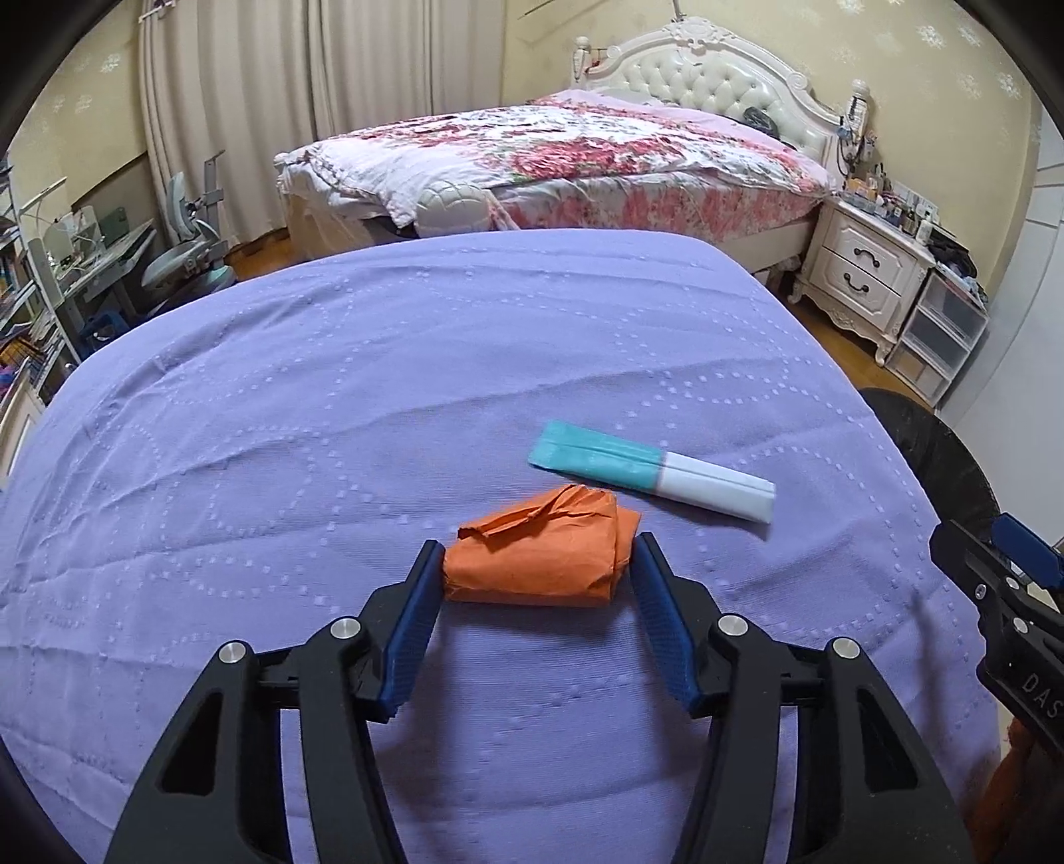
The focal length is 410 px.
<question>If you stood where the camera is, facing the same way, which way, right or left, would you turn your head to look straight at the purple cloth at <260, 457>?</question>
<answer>Left.</answer>
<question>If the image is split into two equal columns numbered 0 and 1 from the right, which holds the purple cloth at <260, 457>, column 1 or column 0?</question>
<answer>Column 1.</answer>
